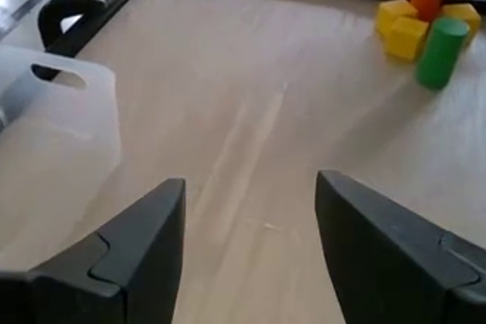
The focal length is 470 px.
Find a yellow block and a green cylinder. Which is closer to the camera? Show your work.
Yellow block: at (404, 42), depth ≈ 47.8 cm
Green cylinder: at (449, 29), depth ≈ 41.0 cm
Comparison: 41.0 < 47.8
Answer: green cylinder
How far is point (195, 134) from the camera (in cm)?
42.8
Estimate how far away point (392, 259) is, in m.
0.071
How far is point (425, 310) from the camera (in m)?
0.063
